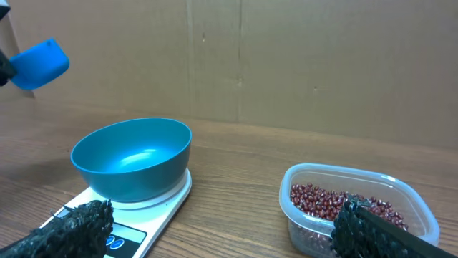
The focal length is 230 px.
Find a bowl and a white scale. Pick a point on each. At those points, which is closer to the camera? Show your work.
Bowl: pixel (131, 157), depth ≈ 40.7 cm
White scale: pixel (142, 218), depth ≈ 31.2 cm
Depths: 31.2 < 40.7
Answer: white scale
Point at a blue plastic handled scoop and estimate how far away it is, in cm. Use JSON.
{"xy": [40, 64], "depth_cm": 32.9}
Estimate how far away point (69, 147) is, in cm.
53.7
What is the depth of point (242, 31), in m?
0.569
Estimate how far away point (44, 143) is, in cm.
55.2
